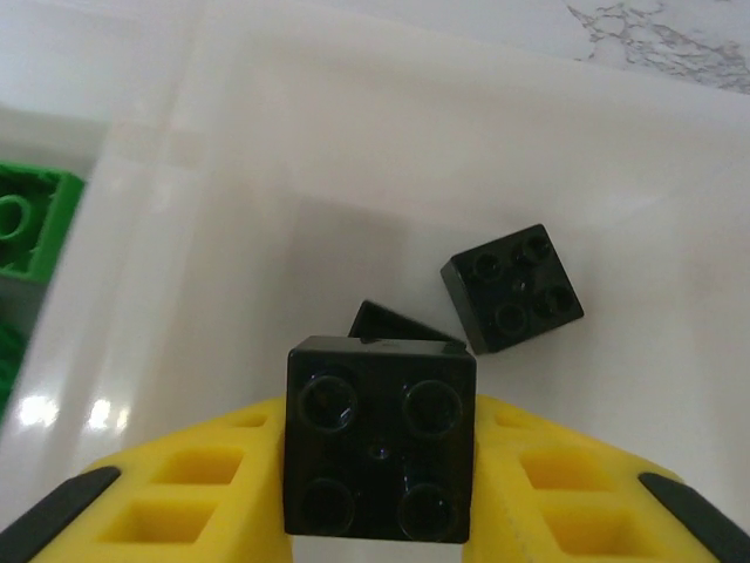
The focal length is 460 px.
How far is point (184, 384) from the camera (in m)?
0.087
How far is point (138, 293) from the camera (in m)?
0.076
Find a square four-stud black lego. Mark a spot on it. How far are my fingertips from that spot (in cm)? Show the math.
Where the fingertips would meet: at (378, 422), depth ≈ 9.5 cm
Square four-stud black lego: at (379, 440), depth ≈ 7.3 cm
Ahead = object depth − fingertip depth = 7.3 − 9.5 = -2.2 cm
Right of the fingertips ≈ 0.0 cm
Down from the fingertips ≈ -0.4 cm
Distance = √(ahead² + right² + down²) = √((-2.2)² + 0.0² + (-0.4)²) = 2.2 cm
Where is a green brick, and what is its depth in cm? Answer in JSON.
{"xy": [40, 198], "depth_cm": 13.4}
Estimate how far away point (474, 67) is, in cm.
8.9
